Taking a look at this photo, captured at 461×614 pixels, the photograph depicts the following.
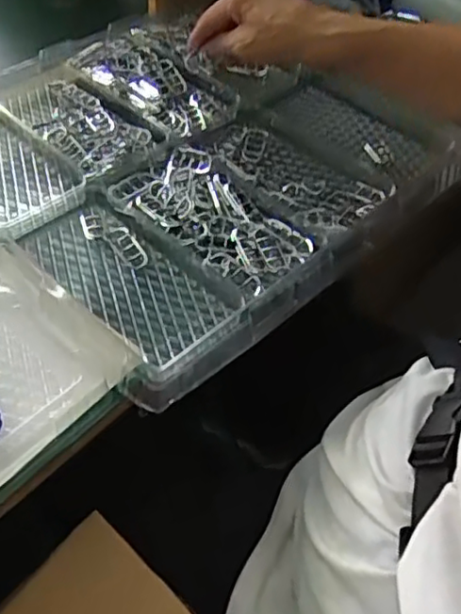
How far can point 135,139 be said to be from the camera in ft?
2.041

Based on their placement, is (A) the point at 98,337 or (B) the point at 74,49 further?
(B) the point at 74,49

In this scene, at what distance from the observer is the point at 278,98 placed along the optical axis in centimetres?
72.2

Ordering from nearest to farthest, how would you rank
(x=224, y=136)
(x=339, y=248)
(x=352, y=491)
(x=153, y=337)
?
(x=352, y=491)
(x=153, y=337)
(x=339, y=248)
(x=224, y=136)

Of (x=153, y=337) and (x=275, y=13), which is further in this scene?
(x=275, y=13)

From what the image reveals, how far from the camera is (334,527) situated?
17.83 inches

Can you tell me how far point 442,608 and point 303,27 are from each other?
18.23 inches

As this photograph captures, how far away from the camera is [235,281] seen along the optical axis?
533 millimetres

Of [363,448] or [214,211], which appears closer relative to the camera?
[363,448]

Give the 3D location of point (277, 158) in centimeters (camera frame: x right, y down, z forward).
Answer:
(4.7, -14.8, 64.7)

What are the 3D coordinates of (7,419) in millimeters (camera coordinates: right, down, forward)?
(-158, 80, 449)

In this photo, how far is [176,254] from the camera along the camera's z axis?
0.548m

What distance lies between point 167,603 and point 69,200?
0.341m

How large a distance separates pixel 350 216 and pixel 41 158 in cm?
29.9

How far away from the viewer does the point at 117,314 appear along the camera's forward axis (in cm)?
51.4

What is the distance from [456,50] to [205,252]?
275mm

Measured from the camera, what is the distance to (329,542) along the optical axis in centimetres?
44.5

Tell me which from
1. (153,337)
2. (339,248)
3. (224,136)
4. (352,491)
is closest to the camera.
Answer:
(352,491)

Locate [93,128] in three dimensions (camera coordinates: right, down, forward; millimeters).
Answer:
(-138, -180, 640)

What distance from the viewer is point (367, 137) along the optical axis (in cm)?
68.4

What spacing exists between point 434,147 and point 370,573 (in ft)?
1.400

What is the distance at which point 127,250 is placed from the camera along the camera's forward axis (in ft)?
1.797

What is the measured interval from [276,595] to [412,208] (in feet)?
1.160
